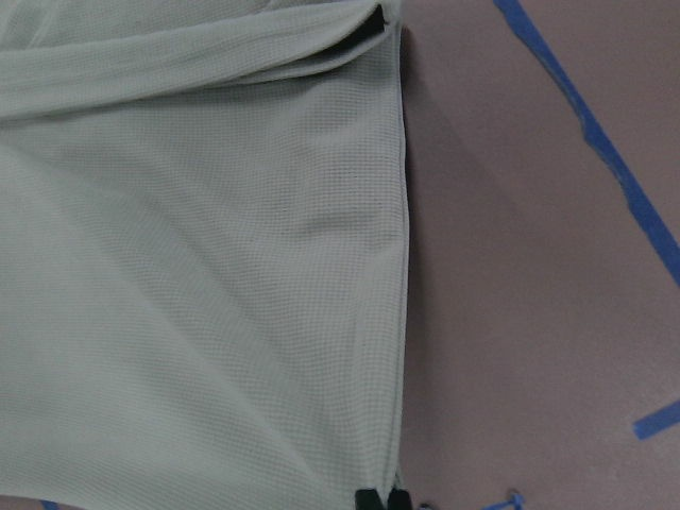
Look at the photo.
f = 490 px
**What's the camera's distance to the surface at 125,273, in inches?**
11.2

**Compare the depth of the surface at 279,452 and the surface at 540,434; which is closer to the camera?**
surface at 279,452

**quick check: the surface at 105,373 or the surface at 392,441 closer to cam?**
surface at 392,441

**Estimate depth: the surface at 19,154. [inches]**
11.8

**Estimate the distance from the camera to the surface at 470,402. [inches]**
10.3

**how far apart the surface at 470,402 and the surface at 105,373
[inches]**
8.2

